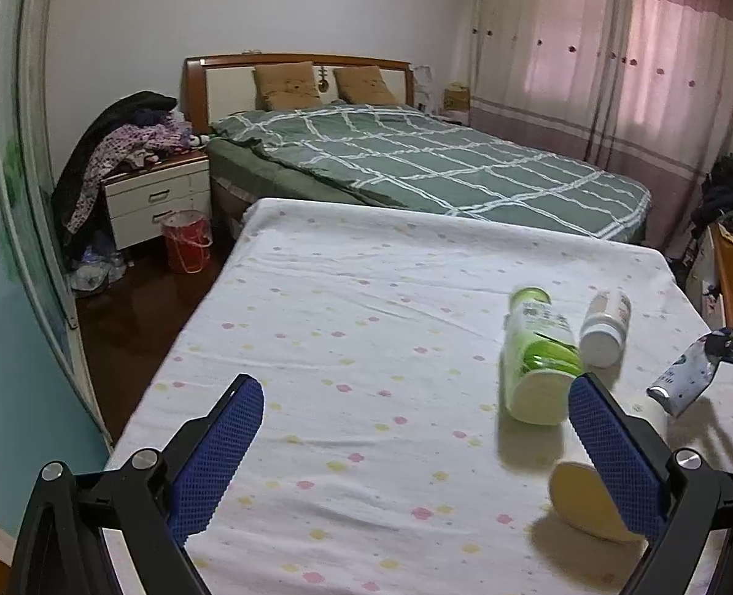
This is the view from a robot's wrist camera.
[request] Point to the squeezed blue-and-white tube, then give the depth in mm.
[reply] x=682, y=376, 220 millimeters
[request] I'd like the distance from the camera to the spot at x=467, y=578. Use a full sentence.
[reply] The range from the camera to the spot at x=467, y=578 is 160 millimeters.
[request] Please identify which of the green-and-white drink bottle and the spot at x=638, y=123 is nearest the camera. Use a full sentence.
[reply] Looking at the green-and-white drink bottle and the spot at x=638, y=123, what sits nearer the lens is the green-and-white drink bottle.
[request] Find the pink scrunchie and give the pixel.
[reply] I don't see any pink scrunchie in this image.
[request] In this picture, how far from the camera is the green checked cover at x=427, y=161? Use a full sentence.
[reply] In camera coordinates, the green checked cover at x=427, y=161 has a depth of 1592 millimeters.
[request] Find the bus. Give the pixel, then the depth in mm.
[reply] This photo doesn't show any bus.
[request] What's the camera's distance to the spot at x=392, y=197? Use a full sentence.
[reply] From the lens, the spot at x=392, y=197 is about 1135 millimeters away.
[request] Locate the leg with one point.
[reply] This image doesn't seem to have a leg in it.
